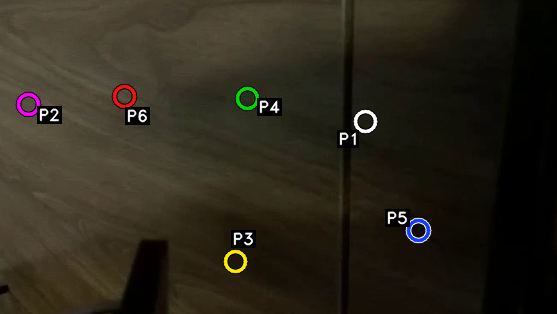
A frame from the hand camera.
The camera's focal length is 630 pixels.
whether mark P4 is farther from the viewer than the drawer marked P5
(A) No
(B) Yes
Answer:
B
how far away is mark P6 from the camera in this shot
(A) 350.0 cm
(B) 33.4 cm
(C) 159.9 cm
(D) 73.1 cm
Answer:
B
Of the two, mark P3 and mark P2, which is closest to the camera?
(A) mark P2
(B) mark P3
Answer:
B
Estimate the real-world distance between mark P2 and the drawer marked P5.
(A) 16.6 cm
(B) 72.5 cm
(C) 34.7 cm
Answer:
C
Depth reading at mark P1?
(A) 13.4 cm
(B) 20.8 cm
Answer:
B
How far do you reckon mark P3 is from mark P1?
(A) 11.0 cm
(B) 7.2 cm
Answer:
A
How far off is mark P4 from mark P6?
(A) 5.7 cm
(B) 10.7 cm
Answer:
B
